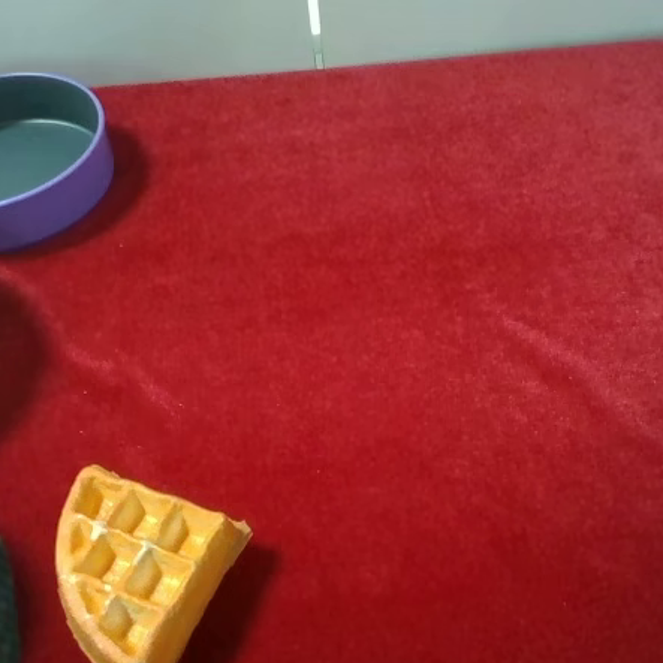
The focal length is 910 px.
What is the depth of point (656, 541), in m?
0.410
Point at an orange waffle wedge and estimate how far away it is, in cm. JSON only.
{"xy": [144, 557], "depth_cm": 38.4}
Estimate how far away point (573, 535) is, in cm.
41.4
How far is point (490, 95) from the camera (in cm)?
63.3
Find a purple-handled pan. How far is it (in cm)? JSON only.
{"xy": [5, 156], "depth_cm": 62.2}
